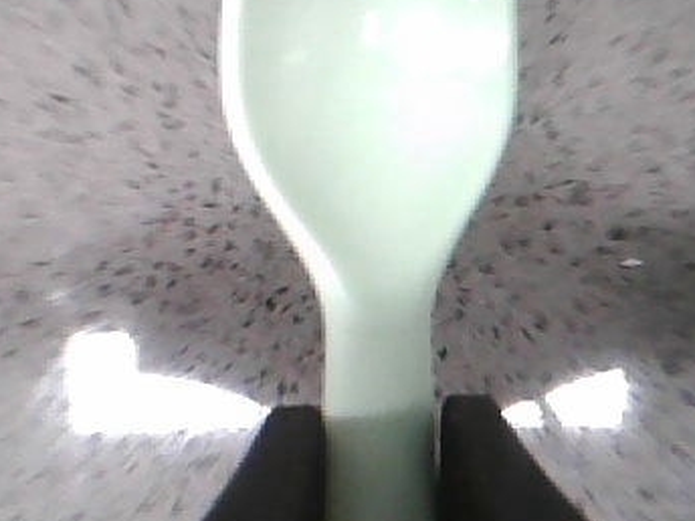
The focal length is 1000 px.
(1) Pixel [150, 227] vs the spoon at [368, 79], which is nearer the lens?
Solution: the spoon at [368, 79]
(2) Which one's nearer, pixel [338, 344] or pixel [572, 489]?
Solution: pixel [338, 344]
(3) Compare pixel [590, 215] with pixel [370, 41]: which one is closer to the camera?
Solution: pixel [370, 41]
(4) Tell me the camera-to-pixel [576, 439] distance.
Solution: approximately 18.1 centimetres
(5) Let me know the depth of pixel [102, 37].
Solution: approximately 17.6 centimetres
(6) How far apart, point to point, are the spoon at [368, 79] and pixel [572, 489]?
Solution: approximately 10.0 centimetres
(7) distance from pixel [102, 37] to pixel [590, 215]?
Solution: approximately 9.2 centimetres
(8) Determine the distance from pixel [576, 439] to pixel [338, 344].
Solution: approximately 7.8 centimetres
